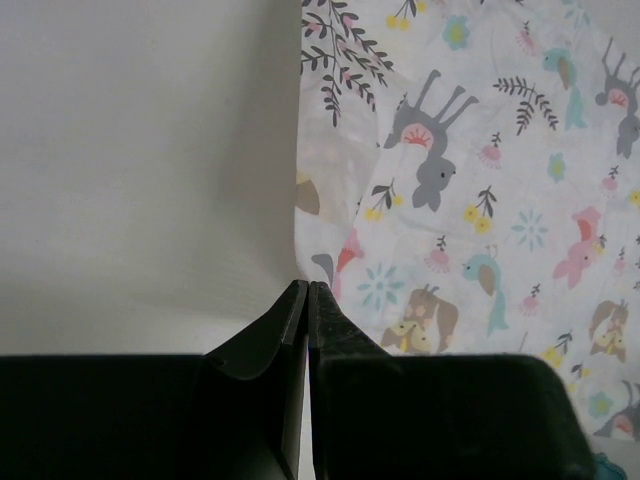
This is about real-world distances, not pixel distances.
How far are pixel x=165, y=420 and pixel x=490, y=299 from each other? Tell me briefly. Straight line: 30.8 cm.
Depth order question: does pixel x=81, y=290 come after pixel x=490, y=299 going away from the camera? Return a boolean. False
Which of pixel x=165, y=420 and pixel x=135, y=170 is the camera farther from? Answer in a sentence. I think pixel x=135, y=170.
